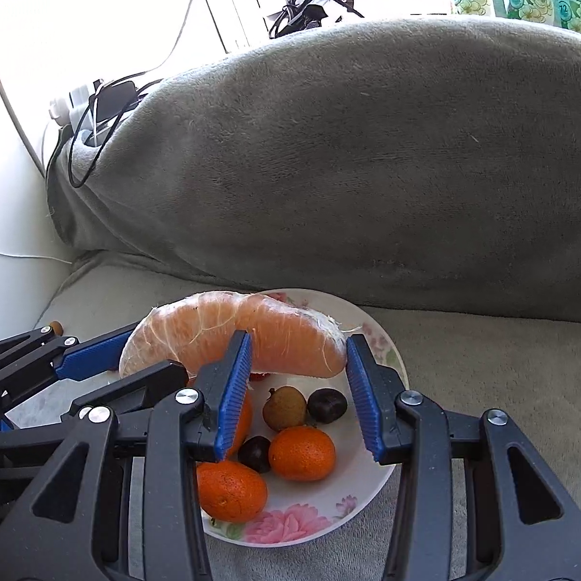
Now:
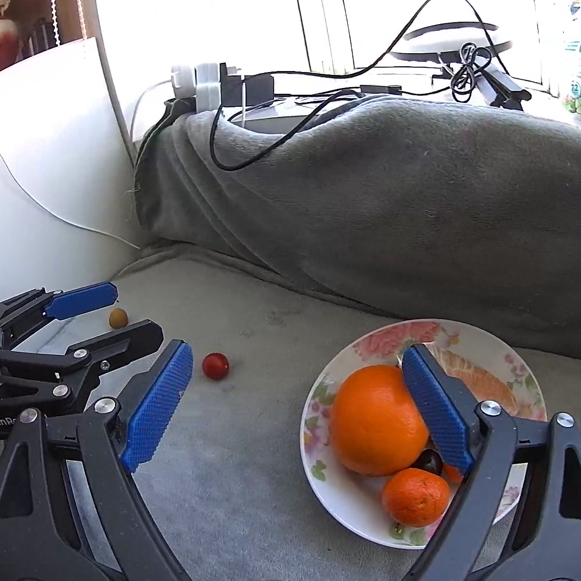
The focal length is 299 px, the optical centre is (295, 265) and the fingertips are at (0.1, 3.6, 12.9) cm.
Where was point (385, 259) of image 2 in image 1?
[215, 235]
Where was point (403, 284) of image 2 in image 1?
[248, 257]
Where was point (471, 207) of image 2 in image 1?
[252, 162]
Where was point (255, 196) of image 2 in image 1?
[112, 201]
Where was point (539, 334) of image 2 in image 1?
[427, 291]
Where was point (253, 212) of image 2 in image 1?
[122, 214]
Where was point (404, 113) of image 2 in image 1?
[171, 90]
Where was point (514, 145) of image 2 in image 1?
[278, 73]
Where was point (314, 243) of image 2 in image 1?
[168, 230]
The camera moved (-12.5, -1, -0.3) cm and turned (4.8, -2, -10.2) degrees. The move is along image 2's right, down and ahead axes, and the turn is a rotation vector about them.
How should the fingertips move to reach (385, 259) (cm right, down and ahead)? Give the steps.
In image 1: (215, 235)
Lens distortion: small
Corrected for the turn = (215, 235) rotated by (-4.8, 2, 10.2) degrees = (231, 248)
Parallax in x = 231 - 385 = -154 px
Pixels from centre = 231 - 295 = -64 px
Depth = (focal length * move right - pixels from centre * move ahead) / parallax = (299 * (-12.5) - (-64) * (-0.3)) / (-154) = (-3737.5 - 19.2) / (-154) = -3756.7 / (-154) = 24.4 cm
Right of the camera: about 7.7 cm
Down from the camera: about -0.5 cm
Offset = (right, down, depth) - fingertips = (7.7, -0.5, 24.4) - (0.1, 3.6, 12.9) = (7.6, -4.1, 11.5) cm
Between the fingers? no
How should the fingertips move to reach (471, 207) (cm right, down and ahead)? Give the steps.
In image 1: (252, 162)
Lens distortion: too large to triangulate
Depth by eye: about 17.0 cm
Right of the camera: about 11.7 cm
Down from the camera: about -3.8 cm
Offset = (right, down, depth) - fingertips = (11.7, -3.8, 17.0) - (0.1, 3.6, 12.9) = (11.6, -7.4, 4.1) cm
Between the fingers? no
